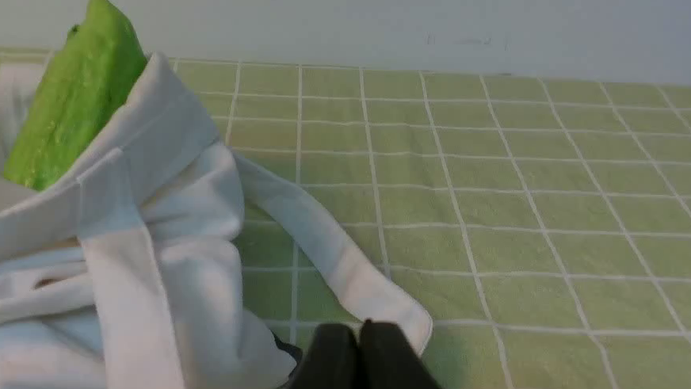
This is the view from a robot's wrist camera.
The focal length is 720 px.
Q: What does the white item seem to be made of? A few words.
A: Fabric, like cotton canvas
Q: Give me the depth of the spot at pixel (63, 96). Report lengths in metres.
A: 0.321
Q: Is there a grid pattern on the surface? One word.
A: Yes
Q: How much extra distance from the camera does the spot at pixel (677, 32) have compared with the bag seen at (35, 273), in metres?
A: 0.315
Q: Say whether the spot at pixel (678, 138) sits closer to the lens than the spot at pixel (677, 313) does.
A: No
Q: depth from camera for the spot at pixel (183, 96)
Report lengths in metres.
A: 0.321
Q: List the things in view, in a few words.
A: White bag, green vegetable-like object, checked cloth, dark gripper tip
